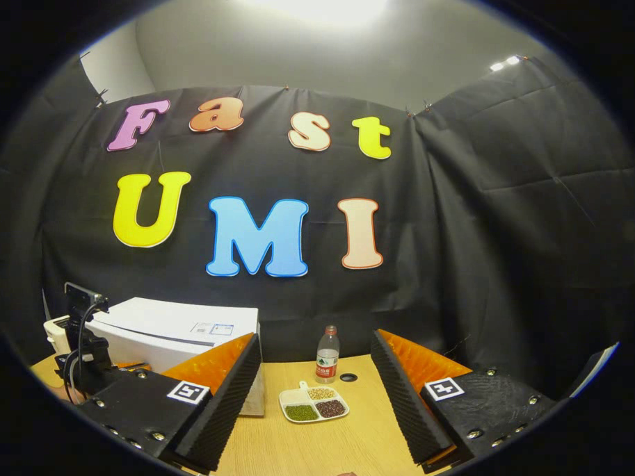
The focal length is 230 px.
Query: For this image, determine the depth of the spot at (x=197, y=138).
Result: The depth is 680 millimetres.
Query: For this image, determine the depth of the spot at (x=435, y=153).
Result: The depth is 846 millimetres.
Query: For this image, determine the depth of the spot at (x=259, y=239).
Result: The depth is 688 millimetres.
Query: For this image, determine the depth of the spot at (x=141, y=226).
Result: The depth is 582 millimetres.
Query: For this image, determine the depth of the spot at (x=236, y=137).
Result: The depth is 720 millimetres.
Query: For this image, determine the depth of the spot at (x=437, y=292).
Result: The depth is 762 millimetres.
